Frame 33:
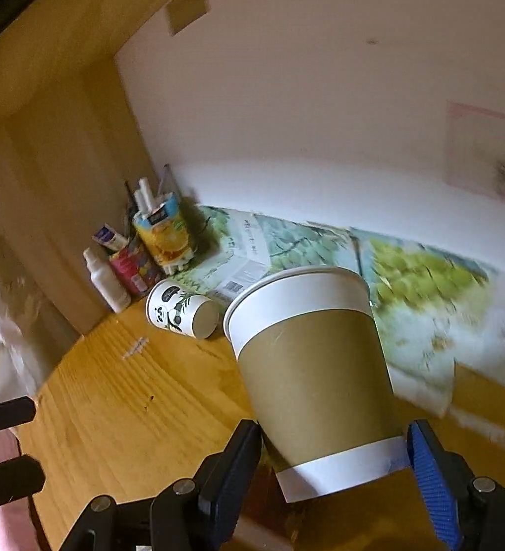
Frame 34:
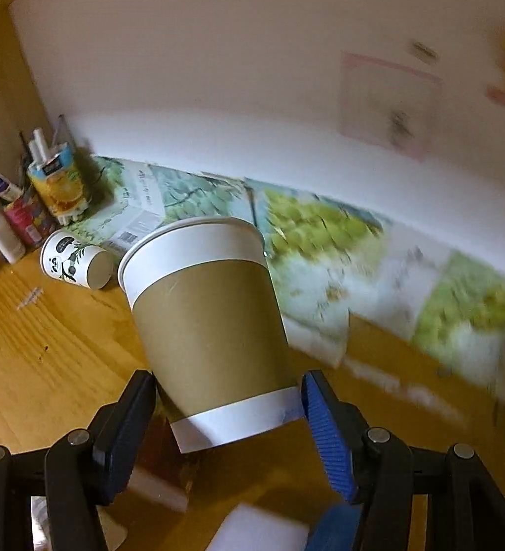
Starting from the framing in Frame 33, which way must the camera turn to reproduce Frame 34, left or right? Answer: Right.
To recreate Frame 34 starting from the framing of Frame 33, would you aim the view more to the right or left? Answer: Right.
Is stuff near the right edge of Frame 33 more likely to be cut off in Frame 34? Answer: No.
